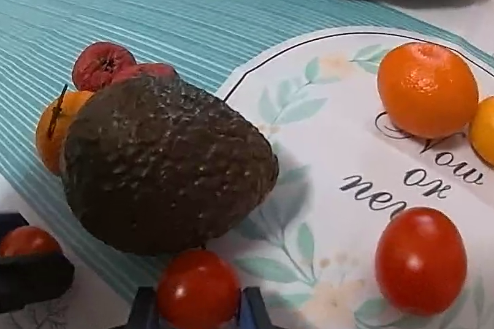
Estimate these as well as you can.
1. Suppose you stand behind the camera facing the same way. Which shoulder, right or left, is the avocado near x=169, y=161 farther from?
right
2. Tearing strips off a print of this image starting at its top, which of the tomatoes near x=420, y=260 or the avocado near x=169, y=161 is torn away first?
the avocado
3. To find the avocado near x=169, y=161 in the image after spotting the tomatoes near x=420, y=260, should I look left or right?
left
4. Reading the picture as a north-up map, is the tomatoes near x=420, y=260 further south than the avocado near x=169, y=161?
yes
